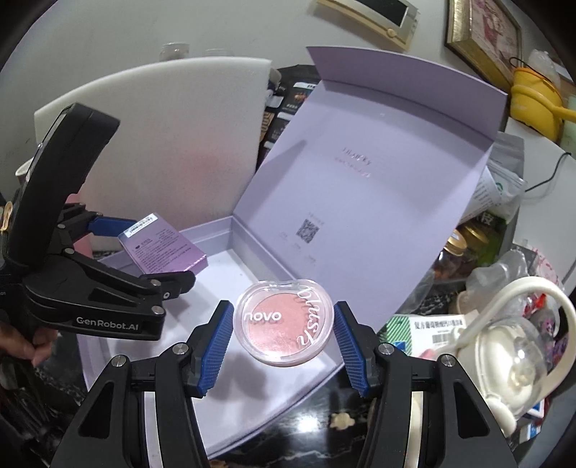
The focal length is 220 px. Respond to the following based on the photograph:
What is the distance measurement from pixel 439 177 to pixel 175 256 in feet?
0.768

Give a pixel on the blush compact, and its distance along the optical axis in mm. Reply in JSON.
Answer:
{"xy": [284, 320], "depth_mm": 111}

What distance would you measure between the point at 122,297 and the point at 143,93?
8.02 inches

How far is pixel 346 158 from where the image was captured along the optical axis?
0.203m

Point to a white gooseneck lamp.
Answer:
(511, 324)

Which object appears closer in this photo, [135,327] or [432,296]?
[135,327]

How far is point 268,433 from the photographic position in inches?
5.76

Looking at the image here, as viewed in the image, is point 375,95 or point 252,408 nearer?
point 252,408

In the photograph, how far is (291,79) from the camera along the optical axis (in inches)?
10.58

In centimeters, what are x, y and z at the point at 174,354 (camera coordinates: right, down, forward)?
(-4.2, 4.1, 7.0)

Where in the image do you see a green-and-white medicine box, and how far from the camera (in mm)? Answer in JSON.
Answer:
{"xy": [421, 331], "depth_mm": 162}

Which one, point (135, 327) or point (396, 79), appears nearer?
point (135, 327)

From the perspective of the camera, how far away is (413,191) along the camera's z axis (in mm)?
163

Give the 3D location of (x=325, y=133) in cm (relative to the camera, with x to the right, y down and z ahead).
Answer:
(4.6, -12.5, 22.1)

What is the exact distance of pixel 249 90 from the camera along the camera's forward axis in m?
0.190

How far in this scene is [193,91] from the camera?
0.565 feet

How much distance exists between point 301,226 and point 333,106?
149mm

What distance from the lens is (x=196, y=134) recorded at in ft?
0.676

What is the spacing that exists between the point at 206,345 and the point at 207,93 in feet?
0.737

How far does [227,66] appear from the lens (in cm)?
16.3
